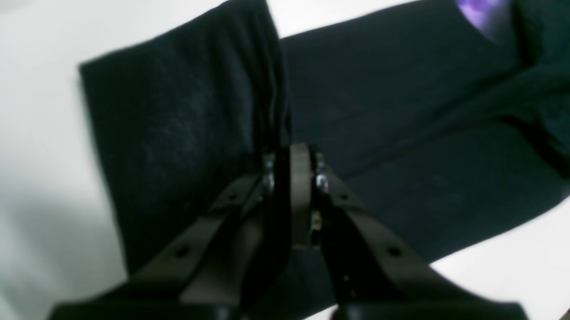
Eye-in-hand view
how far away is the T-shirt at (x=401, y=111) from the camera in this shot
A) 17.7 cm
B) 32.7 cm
A
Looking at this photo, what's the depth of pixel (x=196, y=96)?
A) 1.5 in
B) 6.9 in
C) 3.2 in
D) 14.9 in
B
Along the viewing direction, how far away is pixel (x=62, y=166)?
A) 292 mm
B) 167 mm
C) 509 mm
B
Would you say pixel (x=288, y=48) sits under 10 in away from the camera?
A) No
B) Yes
B
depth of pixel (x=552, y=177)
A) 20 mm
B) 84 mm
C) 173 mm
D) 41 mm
C
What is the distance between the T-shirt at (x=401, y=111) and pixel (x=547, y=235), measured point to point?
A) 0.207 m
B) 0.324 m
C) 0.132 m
C
